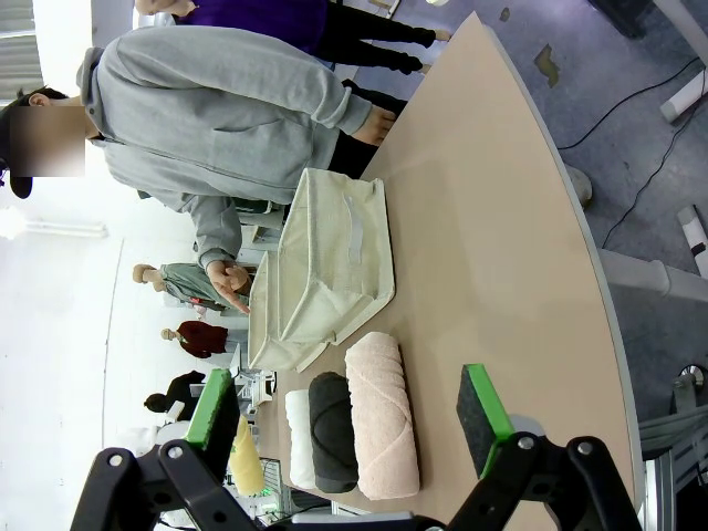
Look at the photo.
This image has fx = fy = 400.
| pixel (44,231) depth (from camera) | 166 inches |
| more distant of the pink towel at pixel (382,416) / pixel (176,229) | pixel (176,229) |
| estimated 3D distance, pixel (562,350) to the pink towel at pixel (382,416) | 10 inches |
| which nearer pixel (649,350) vs pixel (101,186) | pixel (649,350) |
| nearer of pixel (562,350) and pixel (260,304) | pixel (562,350) |
| pixel (548,276) camera range | 13 inches |
